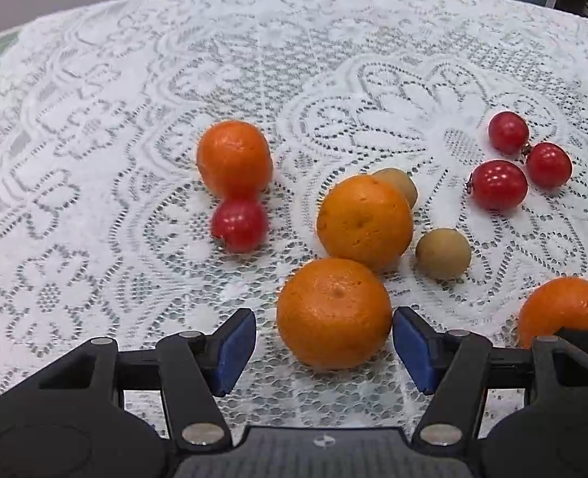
farther-by the surface at (95,24) vs the surface at (32,195) = 15 centimetres
farther of the surface at (263,6) and the surface at (442,205) = The surface at (263,6)
the surface at (158,174) distance from the surface at (261,178) = 7 centimetres
